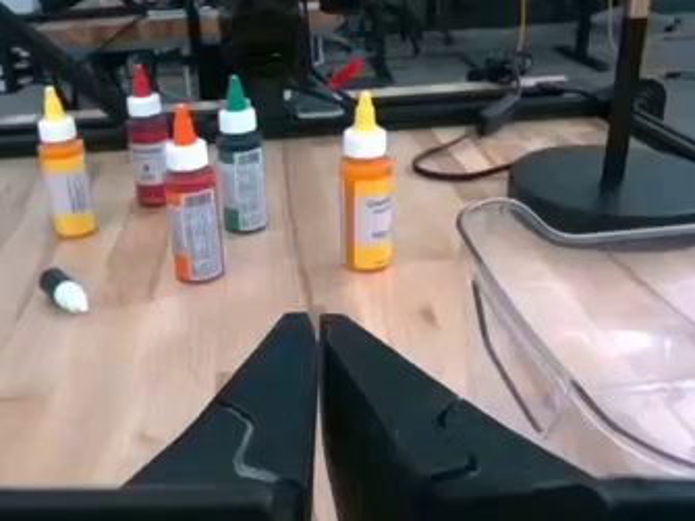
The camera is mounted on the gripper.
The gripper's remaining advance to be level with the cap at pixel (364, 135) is 330mm.
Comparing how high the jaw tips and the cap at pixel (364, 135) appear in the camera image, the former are lower.
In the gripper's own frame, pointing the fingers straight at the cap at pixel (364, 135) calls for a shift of 54mm to the right and 36mm down.
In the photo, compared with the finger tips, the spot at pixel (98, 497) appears lower.
